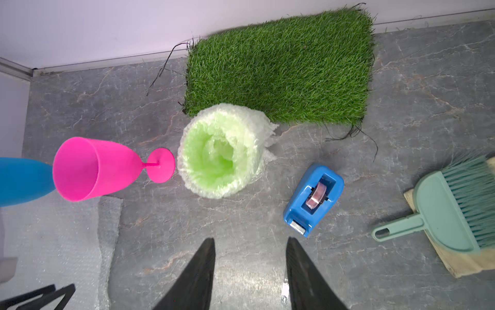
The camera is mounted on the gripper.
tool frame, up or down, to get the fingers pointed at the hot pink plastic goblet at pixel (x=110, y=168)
down
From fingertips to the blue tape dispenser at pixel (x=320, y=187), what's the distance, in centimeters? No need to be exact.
21 centimeters
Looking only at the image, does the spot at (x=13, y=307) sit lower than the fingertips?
yes
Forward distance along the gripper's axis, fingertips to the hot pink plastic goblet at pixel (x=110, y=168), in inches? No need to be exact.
6 inches
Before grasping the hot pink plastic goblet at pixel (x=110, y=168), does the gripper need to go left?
yes
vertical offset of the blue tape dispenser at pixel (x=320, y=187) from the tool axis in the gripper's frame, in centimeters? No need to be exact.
down 8 centimeters
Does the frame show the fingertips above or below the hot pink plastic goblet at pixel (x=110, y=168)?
below
